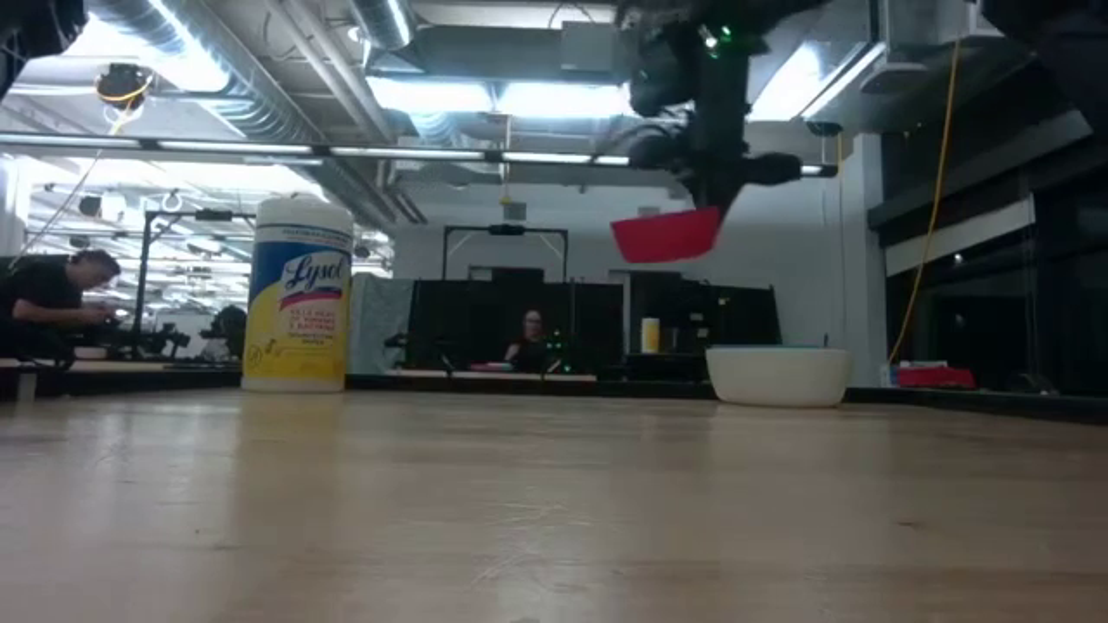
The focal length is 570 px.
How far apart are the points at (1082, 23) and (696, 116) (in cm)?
30.7
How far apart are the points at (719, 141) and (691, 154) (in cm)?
3.2
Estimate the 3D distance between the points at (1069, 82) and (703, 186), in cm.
29.5
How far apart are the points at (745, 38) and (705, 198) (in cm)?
16.7
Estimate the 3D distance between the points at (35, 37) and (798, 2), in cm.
71.2
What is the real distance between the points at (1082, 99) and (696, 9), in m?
0.342
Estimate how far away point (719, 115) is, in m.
0.596
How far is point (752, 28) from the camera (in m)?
0.589
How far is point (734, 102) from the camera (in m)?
0.596
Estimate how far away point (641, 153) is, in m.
0.588
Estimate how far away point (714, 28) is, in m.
0.612
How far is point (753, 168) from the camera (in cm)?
63.3
